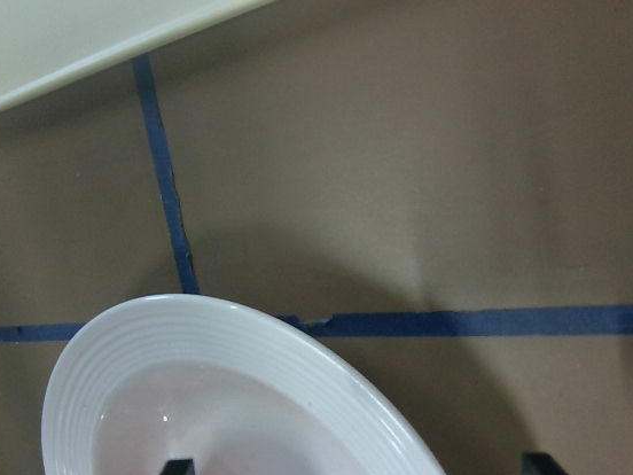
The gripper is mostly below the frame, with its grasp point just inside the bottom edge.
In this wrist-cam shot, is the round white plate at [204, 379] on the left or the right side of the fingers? Left
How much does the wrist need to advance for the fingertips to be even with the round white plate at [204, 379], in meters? 0.066 m
